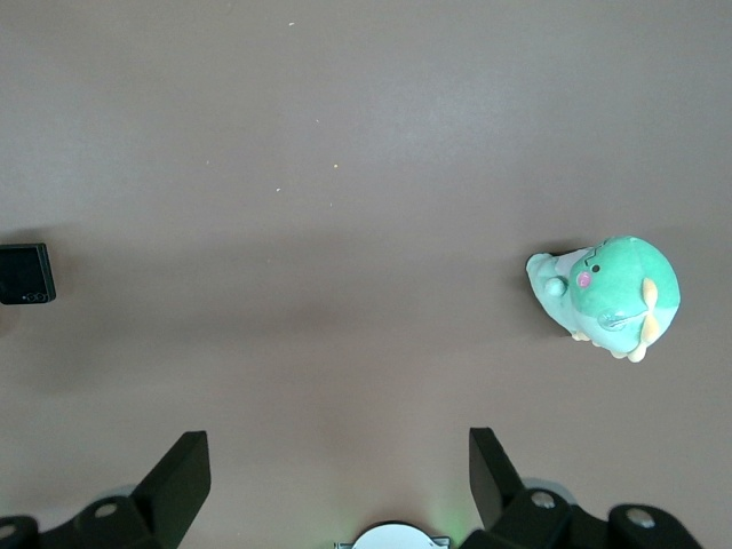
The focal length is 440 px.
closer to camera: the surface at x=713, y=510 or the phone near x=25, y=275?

The phone near x=25, y=275.

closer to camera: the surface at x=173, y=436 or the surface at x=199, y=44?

The surface at x=199, y=44.

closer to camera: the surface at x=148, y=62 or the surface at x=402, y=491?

The surface at x=148, y=62.

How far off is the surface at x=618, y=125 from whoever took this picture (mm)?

Around 558 mm.

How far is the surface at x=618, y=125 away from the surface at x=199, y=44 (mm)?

Around 536 mm.

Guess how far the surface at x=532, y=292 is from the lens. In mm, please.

Around 614 mm.

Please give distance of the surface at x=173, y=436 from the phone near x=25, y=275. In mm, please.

Around 311 mm.

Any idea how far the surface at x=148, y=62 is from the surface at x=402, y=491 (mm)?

Around 708 mm.

